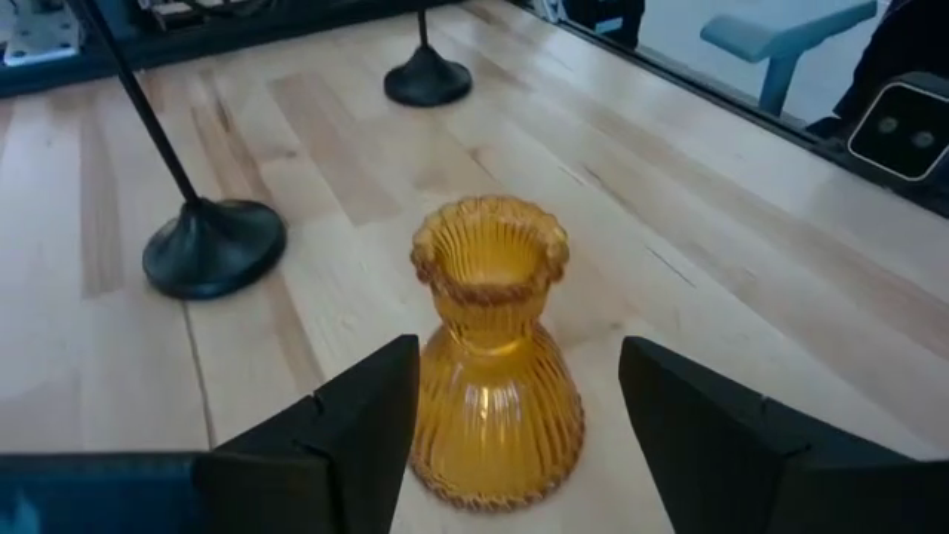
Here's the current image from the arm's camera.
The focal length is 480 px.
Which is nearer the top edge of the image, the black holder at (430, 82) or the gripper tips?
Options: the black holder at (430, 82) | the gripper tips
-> the black holder at (430, 82)
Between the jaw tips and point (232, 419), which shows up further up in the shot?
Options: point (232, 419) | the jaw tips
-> the jaw tips
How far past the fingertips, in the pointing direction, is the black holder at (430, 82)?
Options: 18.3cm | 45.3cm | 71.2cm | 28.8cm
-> 28.8cm
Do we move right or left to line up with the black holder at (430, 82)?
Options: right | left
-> left
